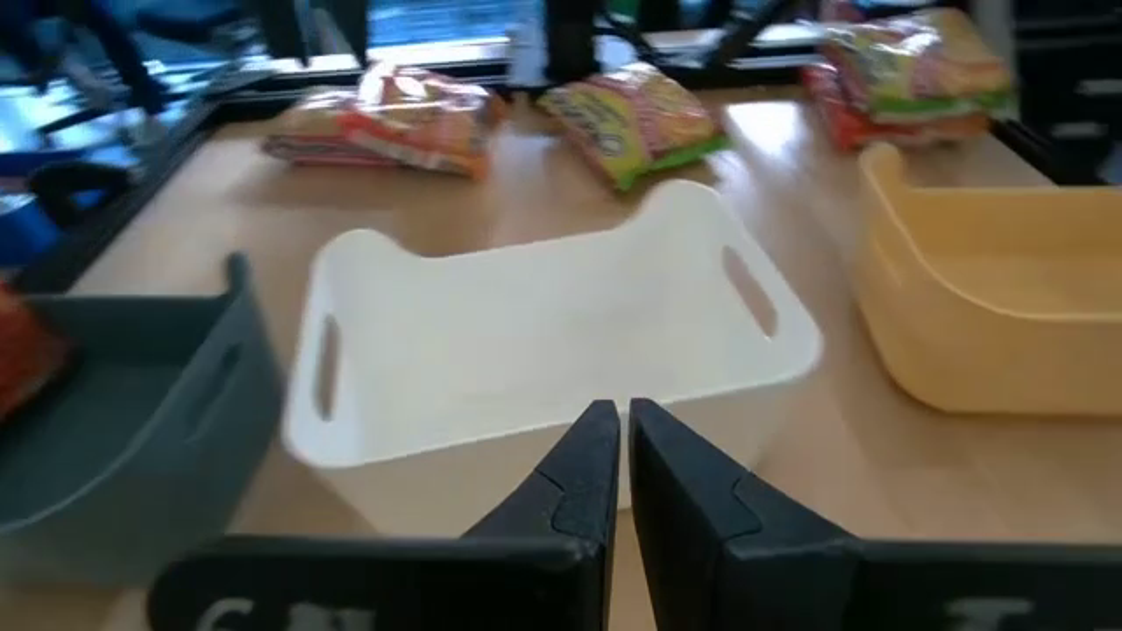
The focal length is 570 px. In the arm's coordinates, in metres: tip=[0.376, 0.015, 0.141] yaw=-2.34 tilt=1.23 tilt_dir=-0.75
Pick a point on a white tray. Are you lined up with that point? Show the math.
White tray: pixel (544, 342)
Going straight down, the gripper lands: below the picture
Gap right in the picture ≈ -0.030 m
Gap up in the picture ≈ 0.166 m
Picture right, in the arm's axes = (cos(yaw), sin(yaw)) = (cos(-2.34), sin(-2.34)) = (-0.696, -0.718)
Picture up, in the arm's axes = (-sin(yaw), cos(yaw)) = (0.718, -0.696)
Move = gap right × picture right + gap up × picture up = -0.030 × (-0.696, -0.718) + 0.166 × (0.718, -0.696) = (0.140, -0.094) m
Goal = tip + move = (0.376, 0.015) + (0.140, -0.094) = (0.516, -0.079) m
Distance to move = √(0.140² + (-0.094)²) = 0.169 m
Lined up (within 0.02 m)? 0.169 ≥ 0.02, so no
